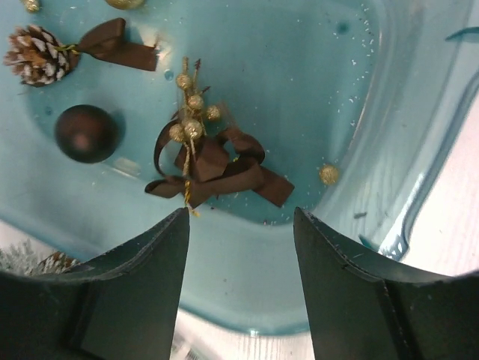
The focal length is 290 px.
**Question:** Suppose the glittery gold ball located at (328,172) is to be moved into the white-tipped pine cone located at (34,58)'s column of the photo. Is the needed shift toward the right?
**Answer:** no

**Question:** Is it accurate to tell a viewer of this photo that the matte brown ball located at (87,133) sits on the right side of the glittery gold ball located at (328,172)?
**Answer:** no

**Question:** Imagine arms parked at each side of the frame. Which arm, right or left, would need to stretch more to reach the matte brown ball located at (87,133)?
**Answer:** right

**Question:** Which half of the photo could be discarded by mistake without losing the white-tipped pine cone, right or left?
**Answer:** right

